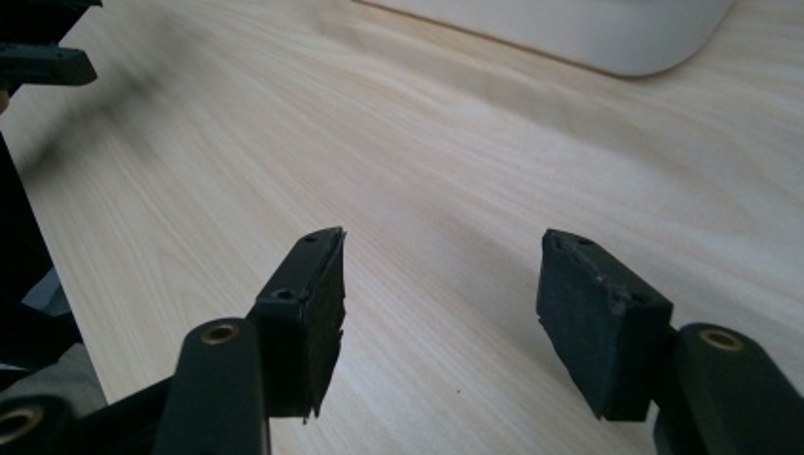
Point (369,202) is 0.0 inches above the tabletop.
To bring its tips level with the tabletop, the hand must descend 2.1 inches.
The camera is 6.1 inches above the tabletop.
